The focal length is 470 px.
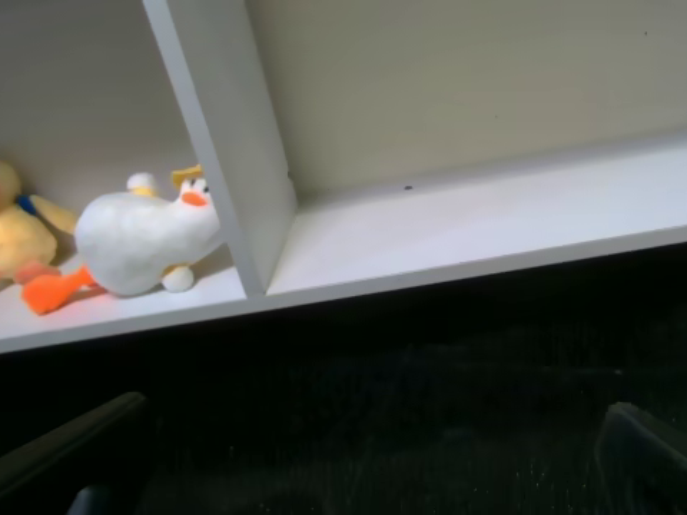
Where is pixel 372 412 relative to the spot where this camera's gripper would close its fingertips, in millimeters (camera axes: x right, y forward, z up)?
(13, 225, -76)

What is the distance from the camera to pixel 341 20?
404 mm

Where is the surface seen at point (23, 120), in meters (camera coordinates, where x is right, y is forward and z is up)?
(-0.281, 0.434, 0.121)

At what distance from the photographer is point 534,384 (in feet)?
1.010

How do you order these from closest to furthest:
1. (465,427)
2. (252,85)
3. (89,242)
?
(465,427)
(89,242)
(252,85)

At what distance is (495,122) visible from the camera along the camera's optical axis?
43.7 cm

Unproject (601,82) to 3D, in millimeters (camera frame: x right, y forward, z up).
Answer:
(238, 414, 161)

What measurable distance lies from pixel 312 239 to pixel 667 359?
27.6cm

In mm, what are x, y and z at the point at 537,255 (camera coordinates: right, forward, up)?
(131, 307, 1)

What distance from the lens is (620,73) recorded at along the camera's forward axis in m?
0.409

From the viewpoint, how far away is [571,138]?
0.439 metres

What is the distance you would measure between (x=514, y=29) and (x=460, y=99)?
7.3 centimetres

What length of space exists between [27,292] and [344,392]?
0.250 meters

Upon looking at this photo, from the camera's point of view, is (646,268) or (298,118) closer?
(646,268)

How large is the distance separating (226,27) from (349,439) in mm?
297

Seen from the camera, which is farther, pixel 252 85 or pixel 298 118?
pixel 298 118

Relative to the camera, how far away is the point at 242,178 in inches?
12.74

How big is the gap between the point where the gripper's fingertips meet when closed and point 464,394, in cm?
23.9

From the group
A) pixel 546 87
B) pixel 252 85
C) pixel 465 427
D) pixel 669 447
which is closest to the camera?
pixel 669 447

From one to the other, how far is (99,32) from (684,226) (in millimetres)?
463

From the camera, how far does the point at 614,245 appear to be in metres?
0.295

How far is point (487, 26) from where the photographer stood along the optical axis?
15.71 inches

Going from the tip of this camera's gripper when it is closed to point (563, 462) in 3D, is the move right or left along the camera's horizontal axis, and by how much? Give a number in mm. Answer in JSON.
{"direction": "right", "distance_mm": 117}

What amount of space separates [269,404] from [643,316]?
28.8cm

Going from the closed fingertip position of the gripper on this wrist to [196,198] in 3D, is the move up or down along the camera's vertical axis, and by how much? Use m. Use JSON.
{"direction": "up", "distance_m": 0.073}

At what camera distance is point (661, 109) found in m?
0.421

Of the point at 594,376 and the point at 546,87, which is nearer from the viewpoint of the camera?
the point at 594,376
